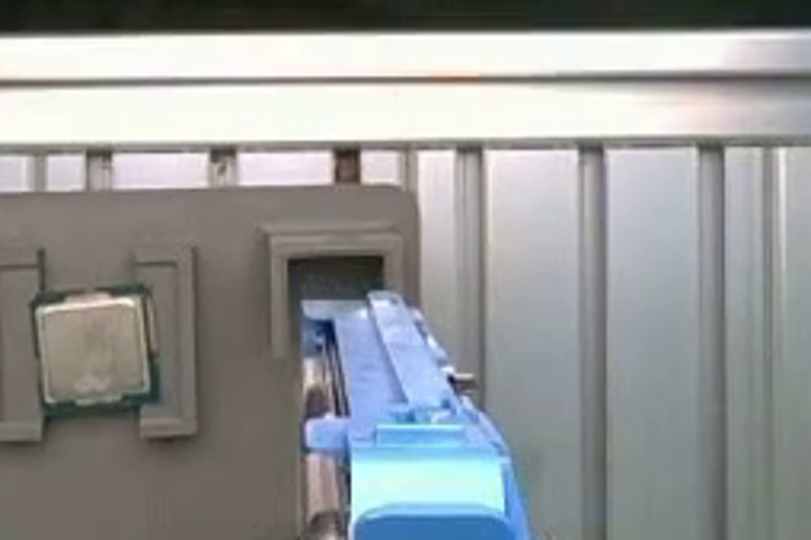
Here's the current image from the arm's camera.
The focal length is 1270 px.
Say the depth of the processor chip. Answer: About 38.4cm
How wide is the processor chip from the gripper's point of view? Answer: About 3.5cm
